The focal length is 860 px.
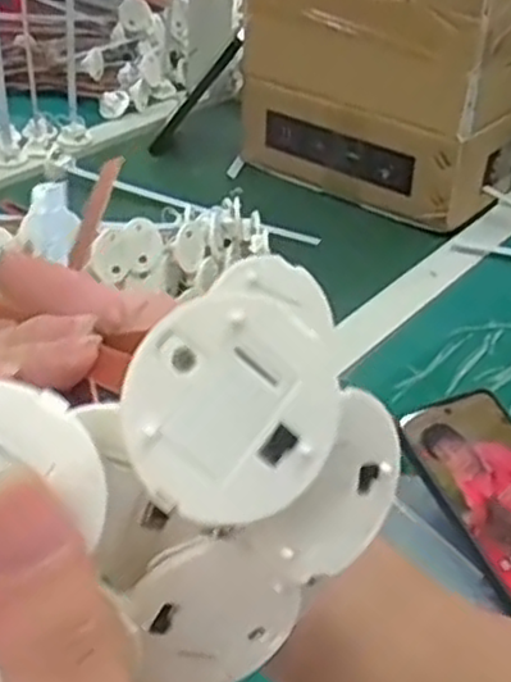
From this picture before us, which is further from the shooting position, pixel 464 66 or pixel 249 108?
pixel 249 108

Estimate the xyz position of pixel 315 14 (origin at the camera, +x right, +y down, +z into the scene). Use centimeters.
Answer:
(5.7, -31.0, 82.5)

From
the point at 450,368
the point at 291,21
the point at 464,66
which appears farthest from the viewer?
the point at 291,21

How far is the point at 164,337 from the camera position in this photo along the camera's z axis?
14.0 cm

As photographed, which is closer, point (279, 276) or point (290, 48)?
point (279, 276)

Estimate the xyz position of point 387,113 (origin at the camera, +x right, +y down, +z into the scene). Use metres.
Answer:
(0.125, -0.216, 0.826)

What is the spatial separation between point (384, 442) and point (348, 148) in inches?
28.83

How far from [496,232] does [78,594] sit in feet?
2.50

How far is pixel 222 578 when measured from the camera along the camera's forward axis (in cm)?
16.5

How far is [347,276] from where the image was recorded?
0.84 metres

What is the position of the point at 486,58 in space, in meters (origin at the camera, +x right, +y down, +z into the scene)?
(0.199, -0.244, 0.753)

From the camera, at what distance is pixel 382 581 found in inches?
10.01

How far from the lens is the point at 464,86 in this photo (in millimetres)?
766

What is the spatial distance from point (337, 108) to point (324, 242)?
5.36 inches

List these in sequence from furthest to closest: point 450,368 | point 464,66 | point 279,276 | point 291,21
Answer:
1. point 291,21
2. point 464,66
3. point 450,368
4. point 279,276

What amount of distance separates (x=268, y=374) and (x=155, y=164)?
85.7cm

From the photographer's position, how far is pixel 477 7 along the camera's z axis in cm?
72.4

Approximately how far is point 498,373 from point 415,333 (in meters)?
0.07

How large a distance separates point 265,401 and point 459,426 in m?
0.40

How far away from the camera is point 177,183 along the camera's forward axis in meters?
0.94

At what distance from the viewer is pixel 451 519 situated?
0.49 meters

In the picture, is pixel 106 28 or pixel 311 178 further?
pixel 106 28

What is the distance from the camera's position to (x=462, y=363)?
25.91 inches
